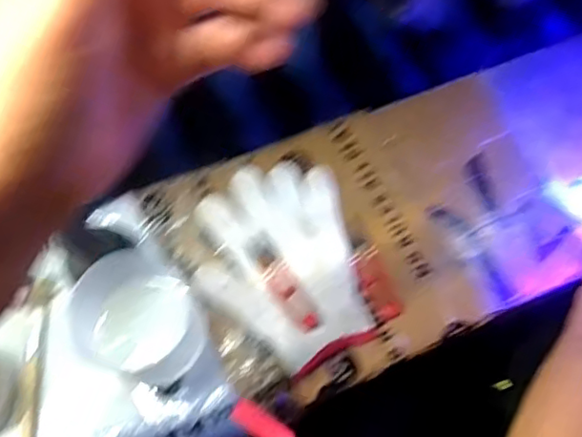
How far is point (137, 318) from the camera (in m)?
0.461
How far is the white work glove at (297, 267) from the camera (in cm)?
55.8
